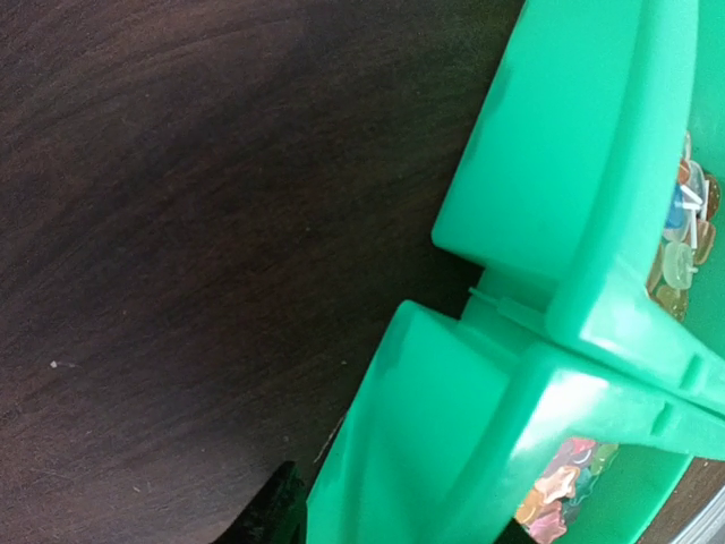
Prompt: The spot at pixel (168, 350) closer than 0.069 m to the lens? Write 1 for yes and 0 for no.
Response: 0

Prompt: Determine whether the spot at pixel (288, 384) is located at a distance greater than 0.3 m from the camera. Write 1 for yes and 0 for no.
Response: 0

Prompt: Report the depth value at the spot at pixel (477, 513). Use m.
Response: 0.049 m

